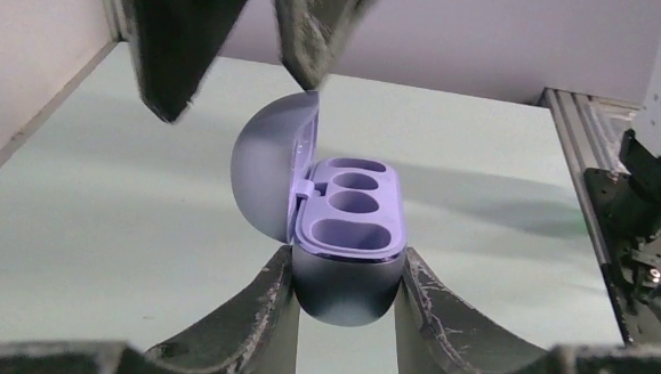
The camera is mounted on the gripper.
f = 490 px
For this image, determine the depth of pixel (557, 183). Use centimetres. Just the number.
64.8
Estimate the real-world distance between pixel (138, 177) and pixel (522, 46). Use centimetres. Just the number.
60.6
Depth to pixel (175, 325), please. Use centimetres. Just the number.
45.7
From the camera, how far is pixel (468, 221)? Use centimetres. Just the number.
58.3
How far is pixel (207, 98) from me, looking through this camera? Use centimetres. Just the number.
71.9
